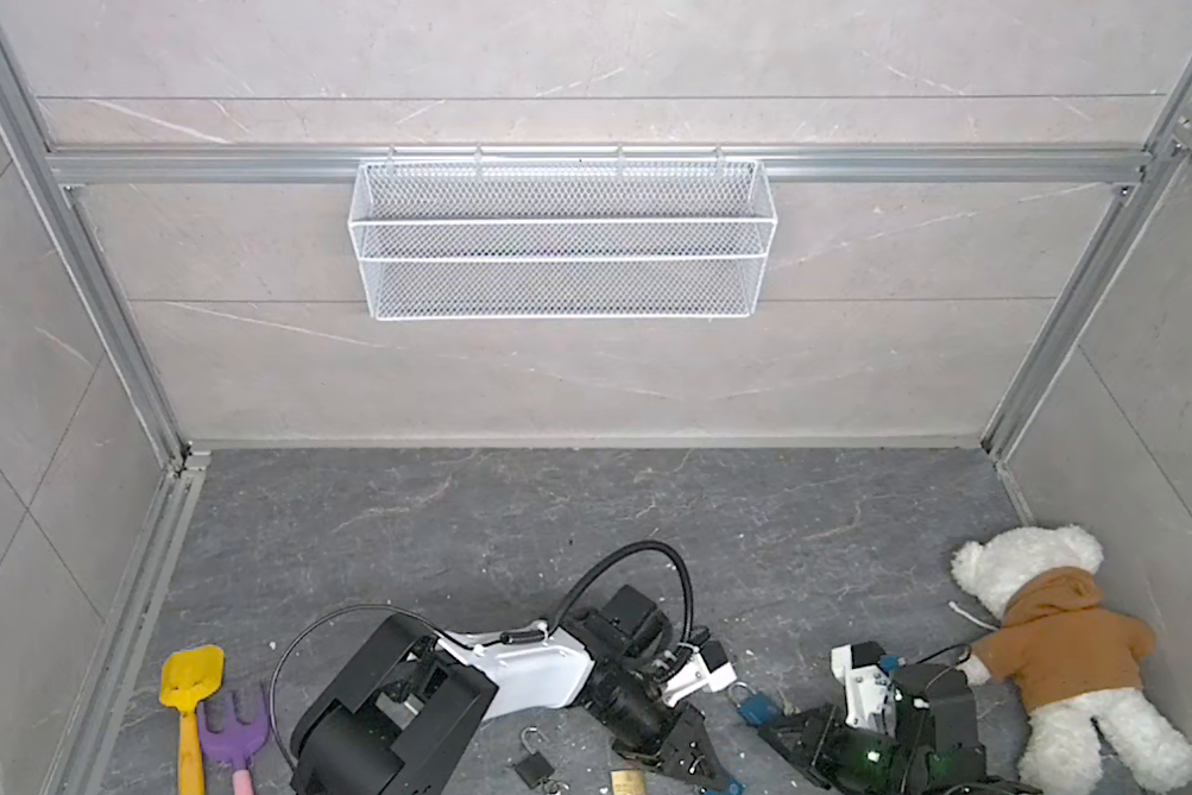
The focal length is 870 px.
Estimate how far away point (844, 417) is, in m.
1.240
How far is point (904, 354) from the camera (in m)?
1.159
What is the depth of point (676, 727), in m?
0.829
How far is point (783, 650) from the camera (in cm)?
102.0
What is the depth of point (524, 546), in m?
1.122
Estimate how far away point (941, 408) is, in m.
1.242
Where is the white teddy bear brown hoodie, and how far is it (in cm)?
(1072, 661), 94.7 cm
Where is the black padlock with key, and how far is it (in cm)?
(536, 771), 91.7 cm
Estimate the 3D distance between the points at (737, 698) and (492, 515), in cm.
39.9
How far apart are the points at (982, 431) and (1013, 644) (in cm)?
42.3
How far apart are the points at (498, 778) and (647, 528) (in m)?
0.393
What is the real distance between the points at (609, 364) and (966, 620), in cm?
55.1
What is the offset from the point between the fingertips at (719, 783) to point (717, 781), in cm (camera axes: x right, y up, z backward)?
-0.5, 0.6, 1.1
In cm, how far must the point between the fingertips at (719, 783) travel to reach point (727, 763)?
4.7
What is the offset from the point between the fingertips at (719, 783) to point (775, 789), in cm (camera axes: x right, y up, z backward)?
6.4, -1.4, -2.5
